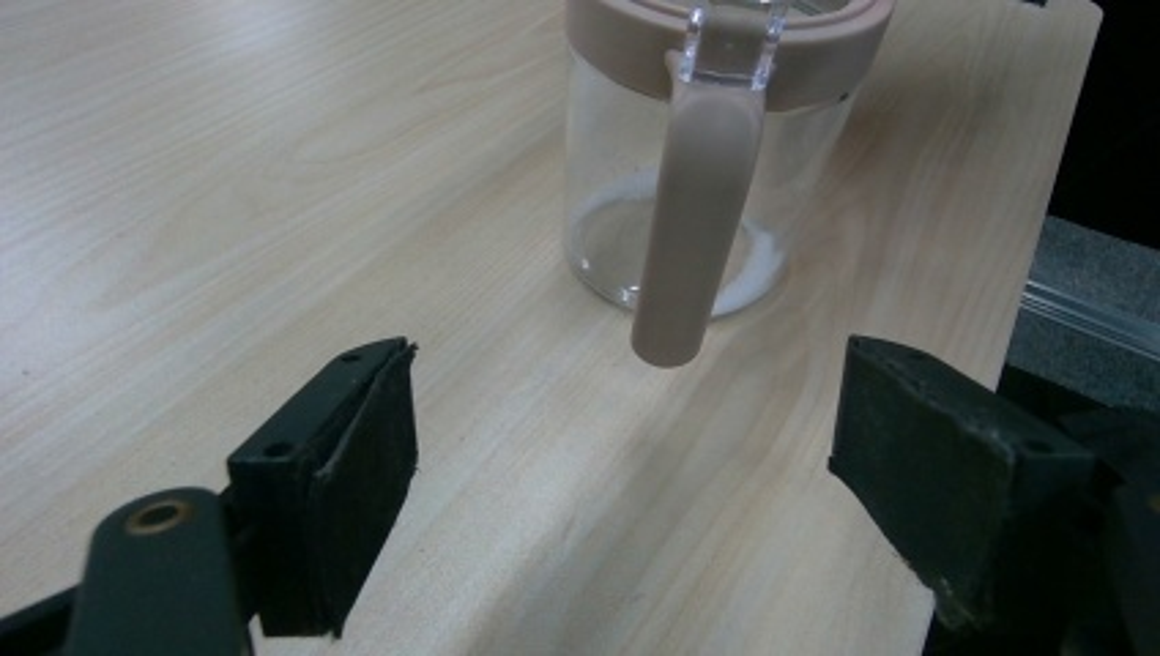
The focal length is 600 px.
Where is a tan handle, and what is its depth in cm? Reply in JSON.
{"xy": [715, 113], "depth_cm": 11.2}
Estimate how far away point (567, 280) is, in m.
0.204
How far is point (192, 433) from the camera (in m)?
0.160
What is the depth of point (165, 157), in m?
0.236
